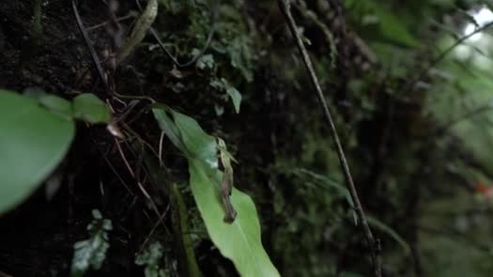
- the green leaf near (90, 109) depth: 450 millimeters
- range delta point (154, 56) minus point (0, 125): 196 millimeters
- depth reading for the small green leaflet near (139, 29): 529 millimeters
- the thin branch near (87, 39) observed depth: 517 millimeters
